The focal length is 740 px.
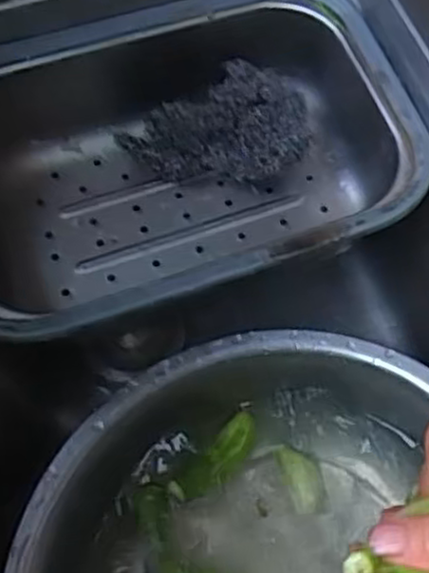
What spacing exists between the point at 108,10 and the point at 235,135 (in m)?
0.125

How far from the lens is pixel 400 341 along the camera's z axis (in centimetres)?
63.3

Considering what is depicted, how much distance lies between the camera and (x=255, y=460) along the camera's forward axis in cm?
56.9

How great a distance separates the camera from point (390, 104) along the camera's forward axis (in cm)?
51.4

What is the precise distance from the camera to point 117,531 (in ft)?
1.760

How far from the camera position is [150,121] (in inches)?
22.09

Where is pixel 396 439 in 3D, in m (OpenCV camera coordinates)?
(0.137, 0.115, 0.550)

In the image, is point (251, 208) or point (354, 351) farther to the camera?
point (251, 208)

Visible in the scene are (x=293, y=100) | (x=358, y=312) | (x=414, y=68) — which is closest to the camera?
(x=414, y=68)

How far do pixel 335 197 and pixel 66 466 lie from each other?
0.280 m

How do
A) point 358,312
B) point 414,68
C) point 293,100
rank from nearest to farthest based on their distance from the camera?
point 414,68 < point 293,100 < point 358,312

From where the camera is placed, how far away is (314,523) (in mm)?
533

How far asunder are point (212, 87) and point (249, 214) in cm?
10.4

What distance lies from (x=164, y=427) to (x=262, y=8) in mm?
323

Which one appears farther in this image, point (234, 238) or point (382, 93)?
point (234, 238)

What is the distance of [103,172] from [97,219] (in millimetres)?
44

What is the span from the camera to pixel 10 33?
1.760 ft

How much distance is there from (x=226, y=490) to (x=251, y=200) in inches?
8.66

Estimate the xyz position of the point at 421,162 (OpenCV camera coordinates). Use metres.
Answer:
(0.138, -0.082, 0.481)

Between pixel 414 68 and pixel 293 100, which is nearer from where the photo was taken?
pixel 414 68

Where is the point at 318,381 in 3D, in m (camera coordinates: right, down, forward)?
(0.079, 0.072, 0.559)

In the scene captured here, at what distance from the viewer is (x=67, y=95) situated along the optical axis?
566 mm

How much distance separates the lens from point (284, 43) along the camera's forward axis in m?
0.574
